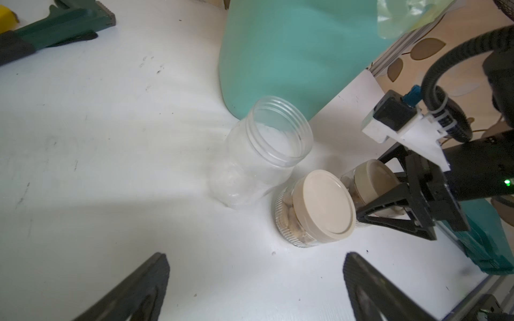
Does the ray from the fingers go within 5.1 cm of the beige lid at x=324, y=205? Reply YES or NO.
NO.
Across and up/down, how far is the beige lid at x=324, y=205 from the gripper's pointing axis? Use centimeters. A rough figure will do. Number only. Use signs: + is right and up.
8, -5
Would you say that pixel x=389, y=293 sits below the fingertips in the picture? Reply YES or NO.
YES.
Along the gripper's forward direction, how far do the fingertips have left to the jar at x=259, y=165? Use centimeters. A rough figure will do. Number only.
8
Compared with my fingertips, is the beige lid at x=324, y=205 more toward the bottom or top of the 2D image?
Top.
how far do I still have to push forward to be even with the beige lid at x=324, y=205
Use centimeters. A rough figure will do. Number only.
10
